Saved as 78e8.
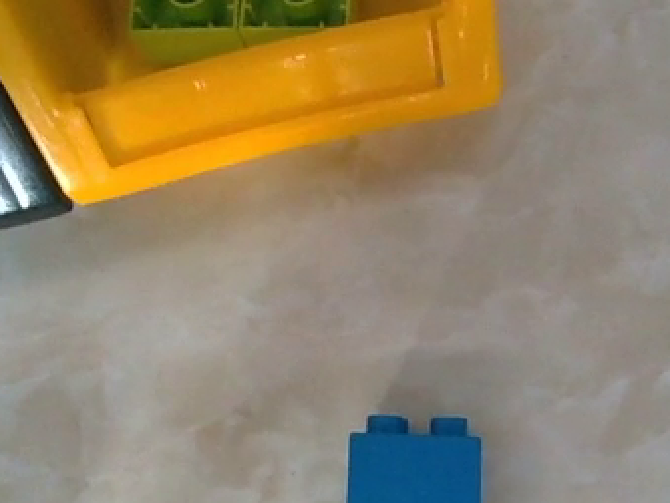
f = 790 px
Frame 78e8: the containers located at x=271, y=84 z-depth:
204 mm
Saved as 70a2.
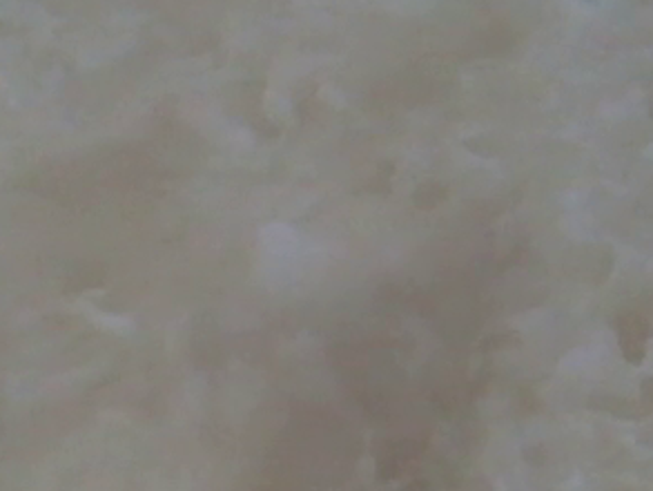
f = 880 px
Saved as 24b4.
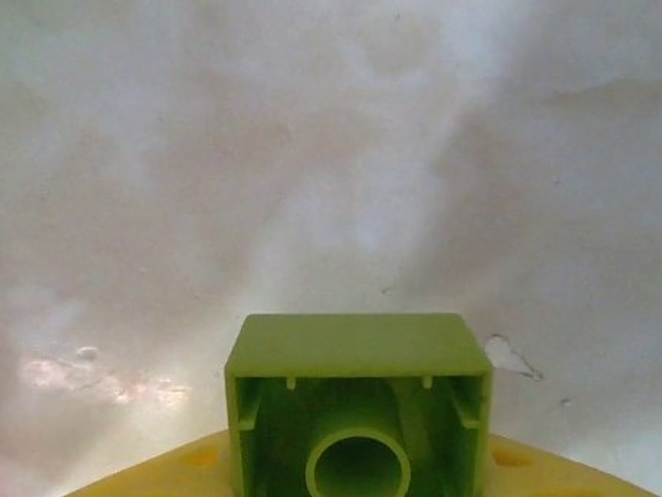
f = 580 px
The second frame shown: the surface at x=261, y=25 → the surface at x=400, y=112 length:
50 mm
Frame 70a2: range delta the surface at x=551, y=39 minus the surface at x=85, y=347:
50 mm
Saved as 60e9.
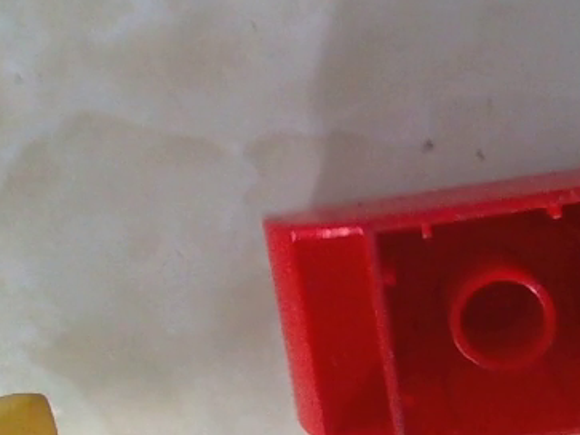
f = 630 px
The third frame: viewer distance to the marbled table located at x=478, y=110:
92 mm
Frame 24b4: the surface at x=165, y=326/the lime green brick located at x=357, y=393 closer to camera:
the lime green brick located at x=357, y=393
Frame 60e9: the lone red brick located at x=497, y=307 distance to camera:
81 mm
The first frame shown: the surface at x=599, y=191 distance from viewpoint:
225 mm
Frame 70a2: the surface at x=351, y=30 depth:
269 mm
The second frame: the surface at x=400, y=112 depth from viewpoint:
255 mm
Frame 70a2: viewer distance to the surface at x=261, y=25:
269 mm
